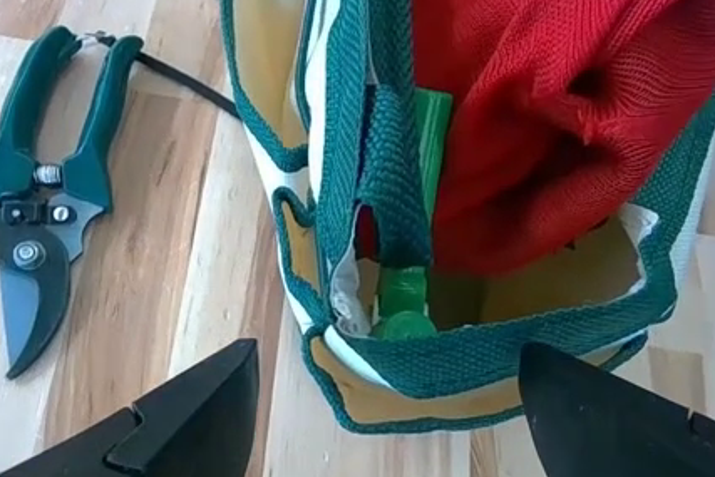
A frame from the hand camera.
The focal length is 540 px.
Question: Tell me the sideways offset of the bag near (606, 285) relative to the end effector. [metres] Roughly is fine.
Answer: right 0.06 metres

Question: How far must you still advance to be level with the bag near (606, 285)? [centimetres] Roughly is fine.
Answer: roughly 3 centimetres

